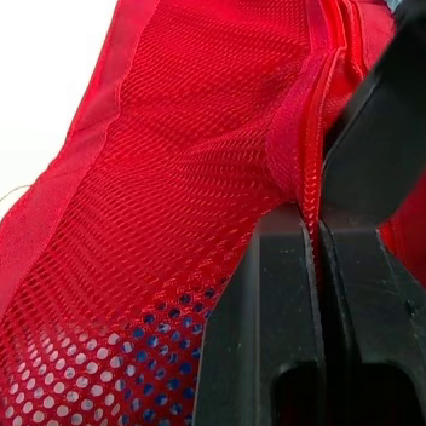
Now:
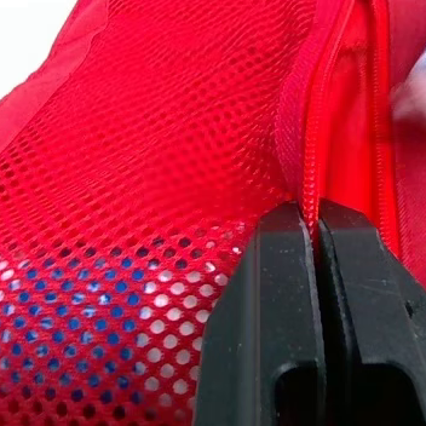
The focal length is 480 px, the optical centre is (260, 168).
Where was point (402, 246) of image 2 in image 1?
hidden
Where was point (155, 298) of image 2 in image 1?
hidden
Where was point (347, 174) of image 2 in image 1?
hidden
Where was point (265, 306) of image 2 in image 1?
on the gripper
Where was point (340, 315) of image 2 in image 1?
on the gripper
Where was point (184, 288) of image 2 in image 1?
hidden
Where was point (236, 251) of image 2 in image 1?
hidden
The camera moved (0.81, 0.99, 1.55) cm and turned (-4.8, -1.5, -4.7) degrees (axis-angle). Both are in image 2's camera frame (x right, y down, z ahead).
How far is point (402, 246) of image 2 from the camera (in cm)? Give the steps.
Same point in image 1: hidden, so can't triangulate
Depth by eye ≈ 10.6 cm
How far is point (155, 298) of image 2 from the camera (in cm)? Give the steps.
Same point in image 1: hidden, so can't triangulate
Depth by eye ≈ 9.7 cm
